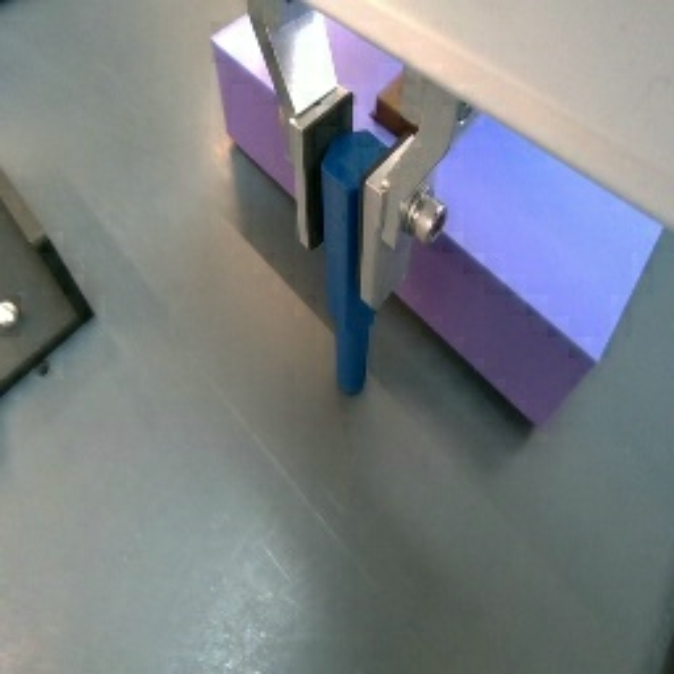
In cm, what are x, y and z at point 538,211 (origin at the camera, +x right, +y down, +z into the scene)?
(9.4, -4.2, 18.4)

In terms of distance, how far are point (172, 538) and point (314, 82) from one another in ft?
0.48

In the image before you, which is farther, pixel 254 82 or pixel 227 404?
pixel 254 82

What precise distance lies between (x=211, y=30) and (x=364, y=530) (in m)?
0.31

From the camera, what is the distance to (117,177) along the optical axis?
10.29 inches

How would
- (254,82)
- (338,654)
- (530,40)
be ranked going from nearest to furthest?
1. (530,40)
2. (338,654)
3. (254,82)

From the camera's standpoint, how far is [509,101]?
6.7 centimetres

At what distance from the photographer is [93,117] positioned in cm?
28.4

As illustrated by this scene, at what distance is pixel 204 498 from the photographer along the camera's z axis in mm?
183

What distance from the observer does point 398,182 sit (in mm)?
113

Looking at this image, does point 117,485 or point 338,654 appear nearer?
point 338,654

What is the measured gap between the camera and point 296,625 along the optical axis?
0.538 ft

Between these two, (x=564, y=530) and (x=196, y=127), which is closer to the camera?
(x=564, y=530)

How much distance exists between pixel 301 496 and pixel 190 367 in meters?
0.08

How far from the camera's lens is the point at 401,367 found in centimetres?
21.2

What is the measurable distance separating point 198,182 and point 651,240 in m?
0.24

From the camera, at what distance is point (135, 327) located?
0.22 m

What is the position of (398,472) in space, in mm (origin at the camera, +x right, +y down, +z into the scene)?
(32, 47, 190)

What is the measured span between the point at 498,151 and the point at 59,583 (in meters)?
0.24

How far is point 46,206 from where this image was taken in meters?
0.25

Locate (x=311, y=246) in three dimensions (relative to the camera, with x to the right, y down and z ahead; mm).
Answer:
(-7, -26, 156)

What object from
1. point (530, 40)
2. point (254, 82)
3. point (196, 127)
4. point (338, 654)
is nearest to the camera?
point (530, 40)

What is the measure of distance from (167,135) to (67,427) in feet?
0.53
